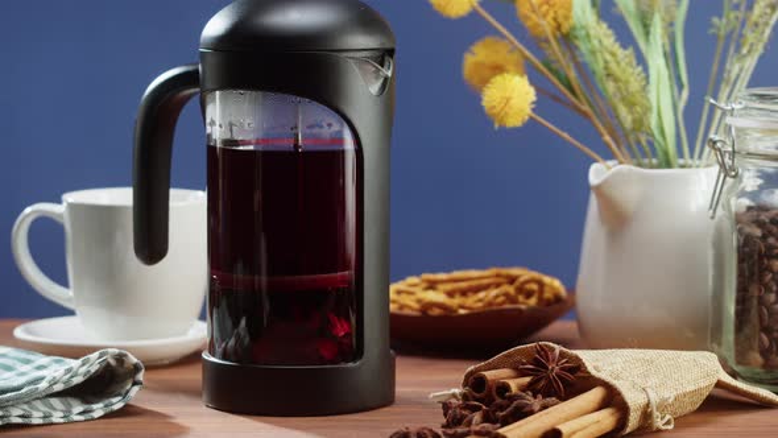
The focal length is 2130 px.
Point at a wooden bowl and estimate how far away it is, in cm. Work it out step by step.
Position in the image: (476, 326)
Edge pixels: (392, 335), (574, 305)
Size in pixels = √((574 − 392)² + (335 − 305)²) = 184 px
Real size ≈ 10.2 cm
Depth = focal length × real size ÷ size in pixels = 2130 × 10.2 ÷ 184 = 118.1 cm
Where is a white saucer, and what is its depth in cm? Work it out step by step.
Position in the image: (83, 344)
Edge pixels: (13, 335), (202, 347)
Size in pixels = √((202 − 13)² + (347 − 335)²) = 189 px
Real size ≈ 10.3 cm
Depth = focal length × real size ÷ size in pixels = 2130 × 10.3 ÷ 189 = 116.1 cm
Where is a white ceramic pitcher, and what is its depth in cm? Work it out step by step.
Position in the image: (646, 259)
Edge pixels: (641, 347), (652, 169)
Size in pixels = √((652 − 641)² + (347 − 169)²) = 178 px
Real size ≈ 9.6 cm
Depth = focal length × real size ÷ size in pixels = 2130 × 9.6 ÷ 178 = 114.9 cm
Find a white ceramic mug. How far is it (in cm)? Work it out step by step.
Position in the image: (118, 267)
Edge pixels: (12, 232), (206, 288)
Size in pixels = √((206 − 12)² + (288 − 232)²) = 202 px
Real size ≈ 11.0 cm
Depth = focal length × real size ÷ size in pixels = 2130 × 11.0 ÷ 202 = 116.0 cm
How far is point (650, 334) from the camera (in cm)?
114.6
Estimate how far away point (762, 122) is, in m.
1.086
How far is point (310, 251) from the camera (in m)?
1.031
